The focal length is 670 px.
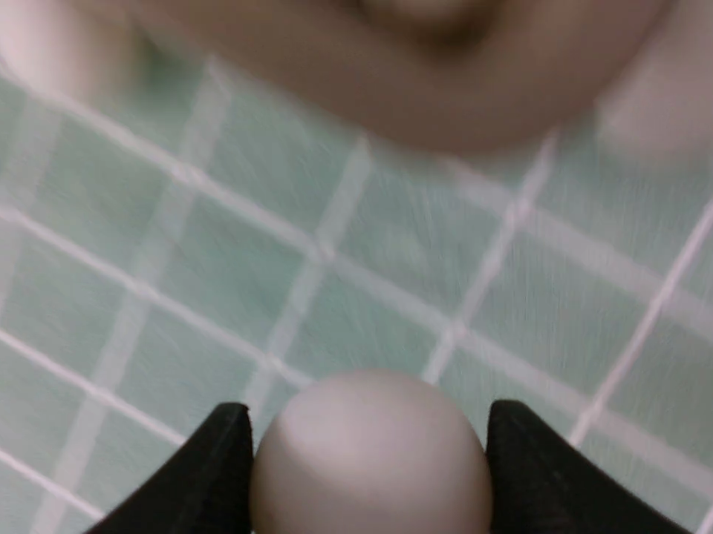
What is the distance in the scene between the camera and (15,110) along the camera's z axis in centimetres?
22.9

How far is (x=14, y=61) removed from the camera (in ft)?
0.639

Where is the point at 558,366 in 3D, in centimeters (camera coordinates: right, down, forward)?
(6.5, 3.2, 21.7)

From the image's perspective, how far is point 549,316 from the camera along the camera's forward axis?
0.215 meters

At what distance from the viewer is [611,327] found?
0.700 feet

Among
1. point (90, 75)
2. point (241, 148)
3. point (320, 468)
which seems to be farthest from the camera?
point (241, 148)

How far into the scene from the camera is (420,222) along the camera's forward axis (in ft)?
0.711

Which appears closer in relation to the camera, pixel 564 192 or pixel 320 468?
pixel 320 468

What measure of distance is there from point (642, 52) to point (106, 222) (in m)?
0.177

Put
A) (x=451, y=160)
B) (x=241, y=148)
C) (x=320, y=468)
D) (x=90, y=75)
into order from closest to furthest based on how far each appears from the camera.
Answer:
1. (x=320, y=468)
2. (x=451, y=160)
3. (x=90, y=75)
4. (x=241, y=148)

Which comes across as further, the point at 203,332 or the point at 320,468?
the point at 203,332

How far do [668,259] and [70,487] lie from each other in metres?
0.220

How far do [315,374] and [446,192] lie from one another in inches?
2.95

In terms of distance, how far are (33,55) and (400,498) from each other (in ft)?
0.543

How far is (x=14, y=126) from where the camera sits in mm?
230

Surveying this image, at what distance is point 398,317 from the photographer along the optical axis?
22.2 cm

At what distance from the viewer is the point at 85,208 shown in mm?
231

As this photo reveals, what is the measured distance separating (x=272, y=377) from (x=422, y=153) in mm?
128

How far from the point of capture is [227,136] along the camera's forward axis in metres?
0.221

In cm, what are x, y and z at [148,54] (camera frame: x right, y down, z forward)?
(-6.8, -6.9, 22.1)

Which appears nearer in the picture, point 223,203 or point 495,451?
point 495,451

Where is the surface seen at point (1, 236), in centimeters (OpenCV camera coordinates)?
(-12.5, -1.1, 23.7)

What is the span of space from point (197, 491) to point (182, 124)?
16.0 centimetres
